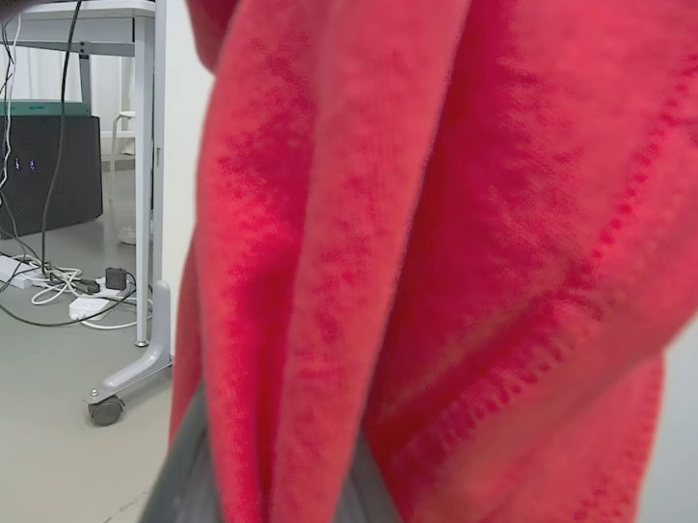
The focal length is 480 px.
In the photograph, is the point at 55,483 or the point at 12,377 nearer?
the point at 55,483

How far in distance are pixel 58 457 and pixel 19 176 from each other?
1343 millimetres

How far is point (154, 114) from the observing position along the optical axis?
84.2 cm

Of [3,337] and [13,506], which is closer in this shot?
[13,506]

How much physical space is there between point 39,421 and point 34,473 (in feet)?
0.468

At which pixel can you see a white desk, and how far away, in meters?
(96, 9), 0.913 meters

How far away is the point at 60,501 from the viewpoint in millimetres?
665

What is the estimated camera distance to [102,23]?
3.131 feet

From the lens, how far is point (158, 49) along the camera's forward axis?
2.641 ft

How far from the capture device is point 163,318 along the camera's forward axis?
0.940 meters

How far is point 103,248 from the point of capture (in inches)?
71.35

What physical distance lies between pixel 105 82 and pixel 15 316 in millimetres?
1602

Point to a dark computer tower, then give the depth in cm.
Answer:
[42, 170], 173.7 cm

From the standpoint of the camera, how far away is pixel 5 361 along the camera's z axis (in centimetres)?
97.3

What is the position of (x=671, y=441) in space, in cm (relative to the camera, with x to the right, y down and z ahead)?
(39.2, 22.1, 61.6)

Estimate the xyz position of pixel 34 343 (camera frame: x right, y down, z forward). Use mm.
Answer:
(-784, 203, 1062)

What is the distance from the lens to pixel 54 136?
1763 mm

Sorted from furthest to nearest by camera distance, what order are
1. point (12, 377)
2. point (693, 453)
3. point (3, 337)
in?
point (3, 337) → point (12, 377) → point (693, 453)

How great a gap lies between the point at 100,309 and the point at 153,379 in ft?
1.239
